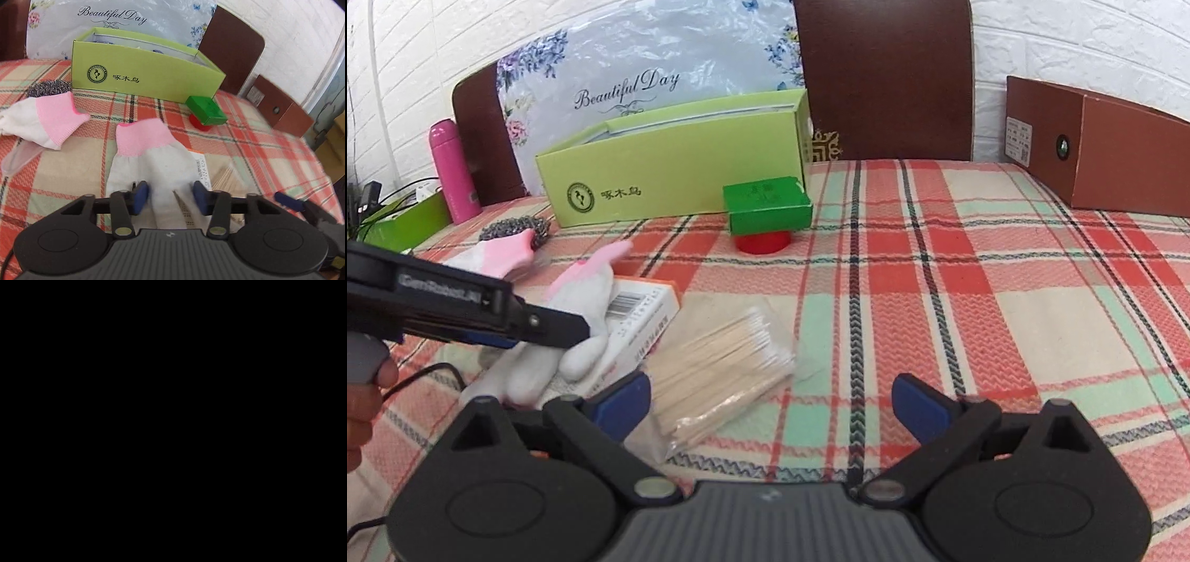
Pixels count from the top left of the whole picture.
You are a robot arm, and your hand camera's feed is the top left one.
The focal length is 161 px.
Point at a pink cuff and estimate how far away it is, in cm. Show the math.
Position in the image: (142, 138)
Opposite edges: (116, 142), (170, 132)
Size in the image = √((170 - 116)² + (142 - 132)²) = 55 px
True size ≈ 6.7 cm
Distance from the camera = focal length · true size / size in the image = 161 · 6.7 / 55 = 19.6 cm
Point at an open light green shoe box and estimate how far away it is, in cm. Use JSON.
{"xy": [142, 73], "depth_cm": 24.8}
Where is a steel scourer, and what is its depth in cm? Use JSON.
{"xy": [48, 89], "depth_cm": 16.3}
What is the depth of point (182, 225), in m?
0.125
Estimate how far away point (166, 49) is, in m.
0.355
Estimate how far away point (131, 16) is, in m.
0.279
